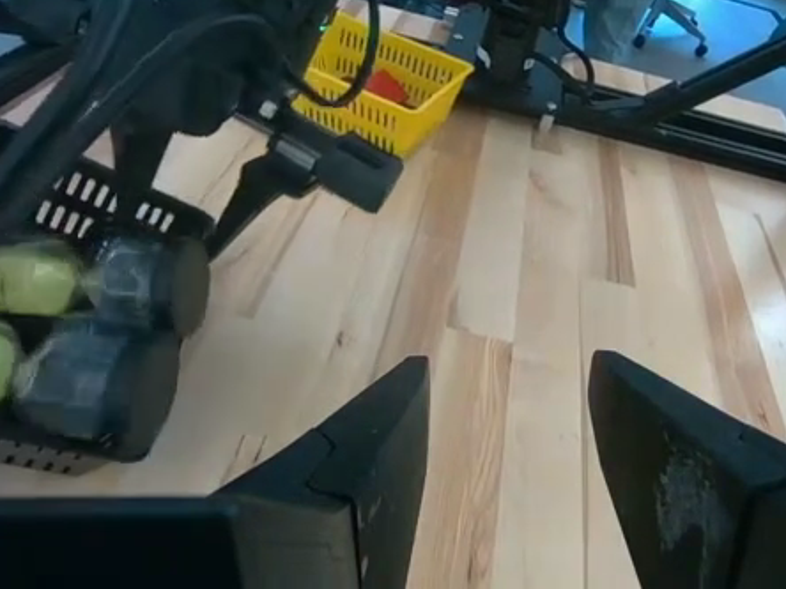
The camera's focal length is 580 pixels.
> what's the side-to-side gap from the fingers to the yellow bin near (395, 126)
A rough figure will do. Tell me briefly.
Looks like 6 cm to the left.
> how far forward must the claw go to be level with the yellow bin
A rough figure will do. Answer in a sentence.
I'd say 36 cm.
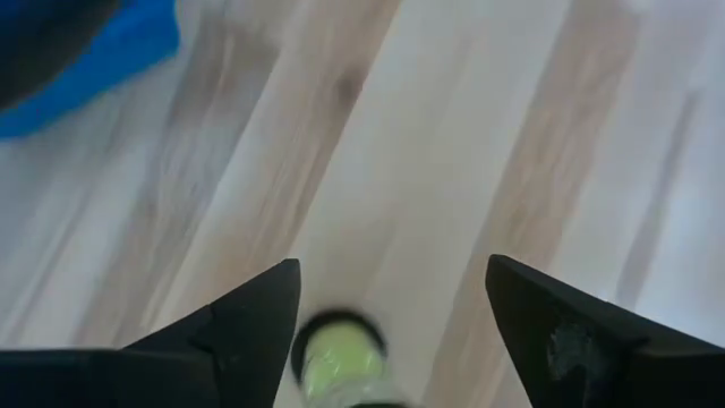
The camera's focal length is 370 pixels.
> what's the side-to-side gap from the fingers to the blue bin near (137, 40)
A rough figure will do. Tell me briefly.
Looks like 9 cm to the left.
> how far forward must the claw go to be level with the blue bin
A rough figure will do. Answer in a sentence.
I'd say 5 cm.
